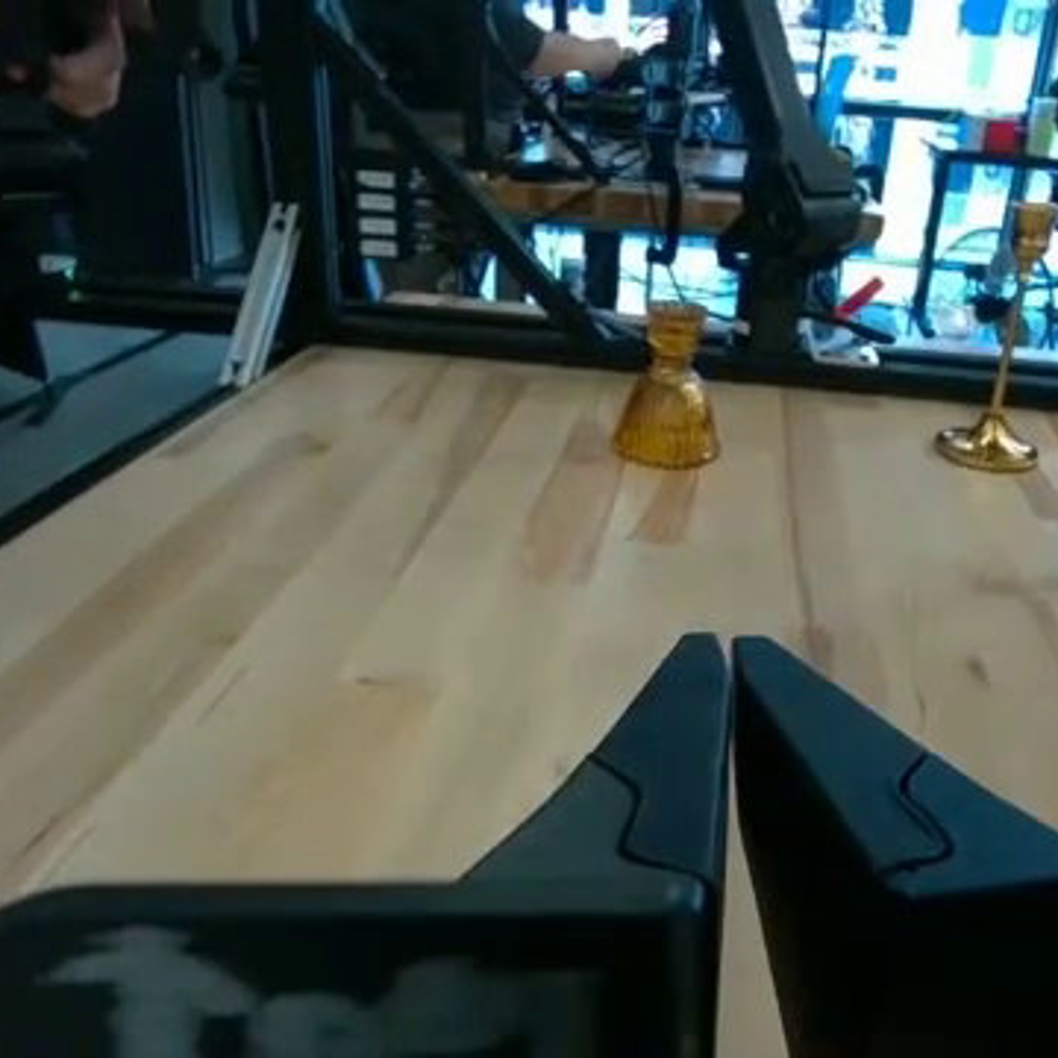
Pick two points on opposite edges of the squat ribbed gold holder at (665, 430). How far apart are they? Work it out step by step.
True span: about 9.9 cm
Opposite edges: (665, 304), (665, 468)
Apparent span = 468 - 304 = 164 px
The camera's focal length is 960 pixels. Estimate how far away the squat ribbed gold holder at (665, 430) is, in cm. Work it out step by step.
Distance from the camera = focal length * true span / apparent span = 960 * 9.9 / 164 = 58.0 cm
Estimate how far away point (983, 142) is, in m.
3.143
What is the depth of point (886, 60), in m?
3.060
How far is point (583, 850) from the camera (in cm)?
6.2
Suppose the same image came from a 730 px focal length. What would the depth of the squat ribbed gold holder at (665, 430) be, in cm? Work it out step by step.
Distance from the camera = focal length * true span / apparent span = 730 * 9.9 / 164 = 44.1 cm
